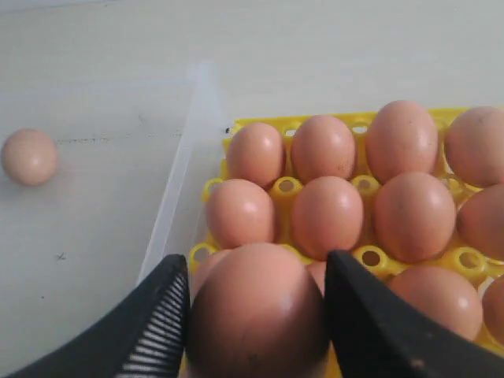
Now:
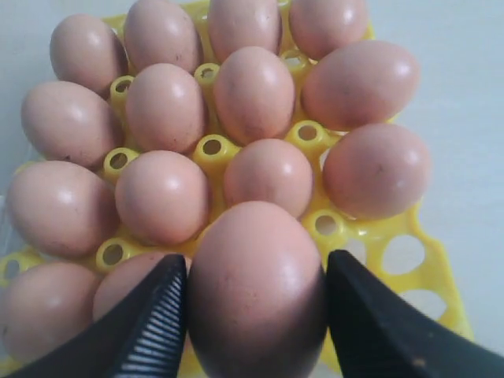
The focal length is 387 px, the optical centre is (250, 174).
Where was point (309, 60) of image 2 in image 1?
[467, 185]
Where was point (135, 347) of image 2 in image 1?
on the gripper
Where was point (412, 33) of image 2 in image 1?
out of view
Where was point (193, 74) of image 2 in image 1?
[349, 181]
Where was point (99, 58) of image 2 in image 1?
[271, 160]
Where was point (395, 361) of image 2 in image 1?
on the gripper
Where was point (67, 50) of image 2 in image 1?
[246, 151]
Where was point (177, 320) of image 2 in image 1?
on the gripper
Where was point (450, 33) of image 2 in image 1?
out of view
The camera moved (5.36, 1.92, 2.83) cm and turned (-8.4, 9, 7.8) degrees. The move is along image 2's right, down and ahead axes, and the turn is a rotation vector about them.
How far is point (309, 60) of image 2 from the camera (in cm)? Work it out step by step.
Same point in image 1: (467, 185)
Lens distortion: small
Without the rotation = (467, 185) rotated by (8.4, -9, -7.8) degrees = (391, 105)
Shift in x = 391 - 309 = 82 px
Pixels from centre = 391 - 250 = 141 px
Depth = (focal length * move right - pixels from centre * move ahead) / shift = (387 * 5.36 - 141 * 2.83) / 82 = (2074.32 - 399.03) / 82 = 1675.29 / 82 = 20.4 cm
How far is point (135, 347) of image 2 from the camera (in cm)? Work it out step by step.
Same point in image 1: it moves with the camera, so can't triangulate
Depth by eye ~ 7.2 cm
